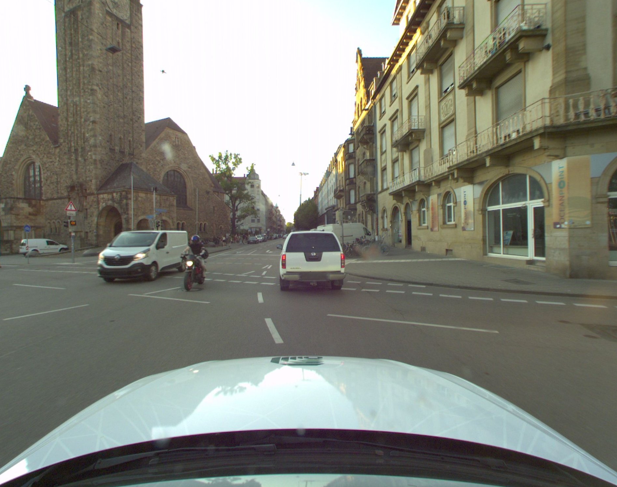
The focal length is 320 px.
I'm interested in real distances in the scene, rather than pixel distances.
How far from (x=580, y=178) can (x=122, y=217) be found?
121 ft

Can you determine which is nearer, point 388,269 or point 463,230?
point 388,269

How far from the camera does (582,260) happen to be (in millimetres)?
10364

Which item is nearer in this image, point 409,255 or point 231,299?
point 231,299

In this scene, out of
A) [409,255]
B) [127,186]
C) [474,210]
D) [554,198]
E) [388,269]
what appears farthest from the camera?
[127,186]

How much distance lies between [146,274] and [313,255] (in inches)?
272

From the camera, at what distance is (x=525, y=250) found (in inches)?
512

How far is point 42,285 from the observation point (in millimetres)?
10908

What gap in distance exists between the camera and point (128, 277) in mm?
11490

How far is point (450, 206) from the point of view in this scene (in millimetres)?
18978

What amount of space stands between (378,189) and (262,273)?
22.2 metres

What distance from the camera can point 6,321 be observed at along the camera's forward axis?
5.93m

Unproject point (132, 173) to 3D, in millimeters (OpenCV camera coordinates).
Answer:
(-20679, -8089, 36111)

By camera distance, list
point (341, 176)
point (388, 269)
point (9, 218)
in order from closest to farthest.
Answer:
1. point (388, 269)
2. point (9, 218)
3. point (341, 176)

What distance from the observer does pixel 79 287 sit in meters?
10.3

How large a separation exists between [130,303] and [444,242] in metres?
16.8

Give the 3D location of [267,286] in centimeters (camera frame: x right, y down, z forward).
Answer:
(-133, 135, 1004)

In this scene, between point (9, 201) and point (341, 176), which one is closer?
point (9, 201)

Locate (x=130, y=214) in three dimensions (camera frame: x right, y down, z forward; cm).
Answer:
(-1941, -310, 3353)

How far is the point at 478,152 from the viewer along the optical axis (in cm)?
1343

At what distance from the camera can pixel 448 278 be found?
36.0 ft

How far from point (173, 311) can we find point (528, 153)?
42.8 feet

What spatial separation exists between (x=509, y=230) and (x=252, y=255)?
18.0 metres
